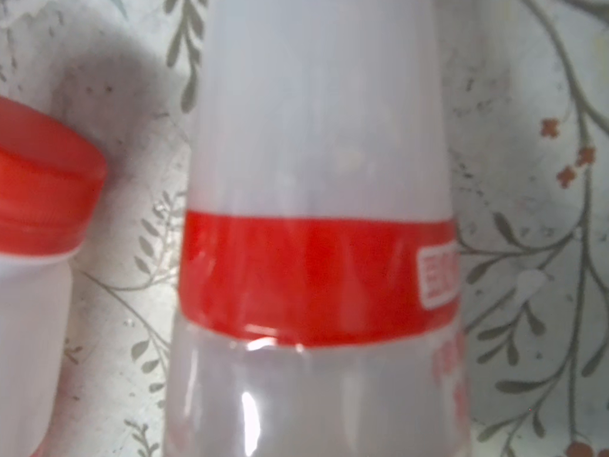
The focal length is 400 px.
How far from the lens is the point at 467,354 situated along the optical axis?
0.320ft

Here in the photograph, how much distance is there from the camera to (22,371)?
0.260ft

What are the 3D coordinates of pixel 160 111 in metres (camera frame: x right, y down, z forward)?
(-0.031, -0.024, 0.089)

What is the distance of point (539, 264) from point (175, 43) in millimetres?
93

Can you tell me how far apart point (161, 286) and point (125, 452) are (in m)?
0.06

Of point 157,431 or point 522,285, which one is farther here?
point 157,431

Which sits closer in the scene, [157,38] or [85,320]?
[157,38]

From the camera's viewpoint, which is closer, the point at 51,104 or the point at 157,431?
the point at 51,104

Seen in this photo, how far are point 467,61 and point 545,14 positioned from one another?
1.6 centimetres

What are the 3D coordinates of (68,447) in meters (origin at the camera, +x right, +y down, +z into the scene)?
(-0.072, 0.063, 0.119)

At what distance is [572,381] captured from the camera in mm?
97

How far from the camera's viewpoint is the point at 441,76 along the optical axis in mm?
81

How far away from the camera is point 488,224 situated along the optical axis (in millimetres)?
88

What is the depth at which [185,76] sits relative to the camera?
87 mm

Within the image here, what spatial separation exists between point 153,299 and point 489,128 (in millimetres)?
88

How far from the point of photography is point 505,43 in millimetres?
79

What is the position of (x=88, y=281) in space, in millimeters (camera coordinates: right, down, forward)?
(-55, 13, 103)

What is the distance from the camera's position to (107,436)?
117 mm

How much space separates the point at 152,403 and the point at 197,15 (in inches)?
3.70

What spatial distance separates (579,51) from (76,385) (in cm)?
14.4

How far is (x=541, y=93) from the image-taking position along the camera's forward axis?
80mm
